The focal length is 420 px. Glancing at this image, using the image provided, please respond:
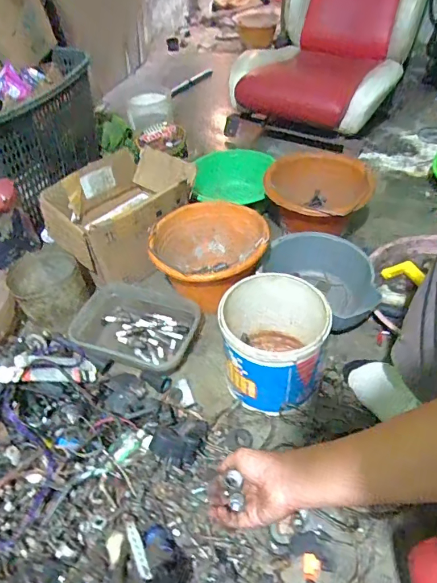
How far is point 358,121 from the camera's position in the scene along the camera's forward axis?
1346 millimetres

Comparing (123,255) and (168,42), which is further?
(168,42)

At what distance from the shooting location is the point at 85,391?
77.7cm

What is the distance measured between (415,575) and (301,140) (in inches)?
49.18

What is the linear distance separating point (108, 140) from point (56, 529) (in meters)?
1.193

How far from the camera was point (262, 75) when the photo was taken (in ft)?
4.646

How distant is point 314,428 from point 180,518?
0.266 meters

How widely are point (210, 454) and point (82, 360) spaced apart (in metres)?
0.315

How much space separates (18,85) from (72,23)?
1.022 meters

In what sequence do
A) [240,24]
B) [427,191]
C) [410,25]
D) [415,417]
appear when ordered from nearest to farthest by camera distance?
1. [415,417]
2. [427,191]
3. [410,25]
4. [240,24]

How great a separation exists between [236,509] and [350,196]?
80.1cm

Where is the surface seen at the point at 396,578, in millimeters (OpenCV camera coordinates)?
(248, 399, 588)

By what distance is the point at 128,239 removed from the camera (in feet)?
2.934

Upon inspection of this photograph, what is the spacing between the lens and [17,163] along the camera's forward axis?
100.8cm

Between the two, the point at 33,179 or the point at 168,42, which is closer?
the point at 33,179

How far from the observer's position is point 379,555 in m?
0.608

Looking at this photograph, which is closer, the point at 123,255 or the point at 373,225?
the point at 123,255

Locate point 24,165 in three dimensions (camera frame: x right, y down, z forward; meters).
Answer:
(-0.471, -0.305, 1.026)

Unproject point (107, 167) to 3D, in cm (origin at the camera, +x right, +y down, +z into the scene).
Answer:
(-27.1, -30.4, 103.5)

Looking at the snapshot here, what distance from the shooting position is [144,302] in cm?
92.6

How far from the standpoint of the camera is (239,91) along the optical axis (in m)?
1.353

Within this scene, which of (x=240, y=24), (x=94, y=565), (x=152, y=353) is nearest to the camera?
(x=94, y=565)

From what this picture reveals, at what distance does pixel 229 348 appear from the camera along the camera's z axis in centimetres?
69.1
